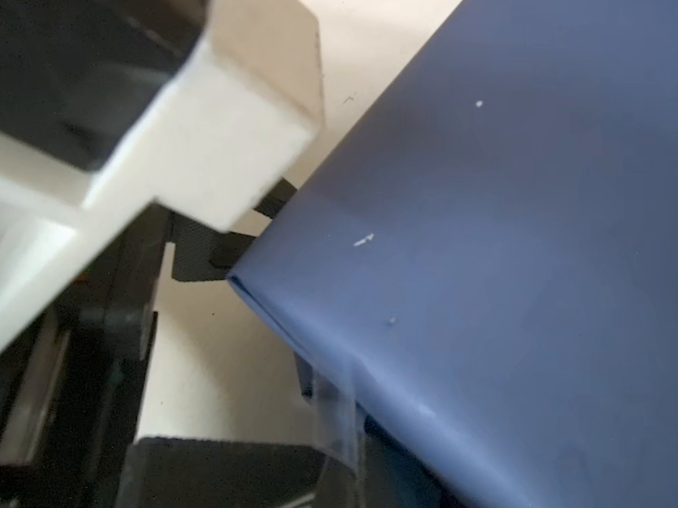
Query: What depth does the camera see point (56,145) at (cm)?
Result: 6.0 cm
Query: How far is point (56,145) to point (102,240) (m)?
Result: 0.016 m
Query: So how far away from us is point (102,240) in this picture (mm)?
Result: 72 mm
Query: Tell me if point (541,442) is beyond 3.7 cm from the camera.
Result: yes
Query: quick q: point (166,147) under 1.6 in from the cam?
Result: no
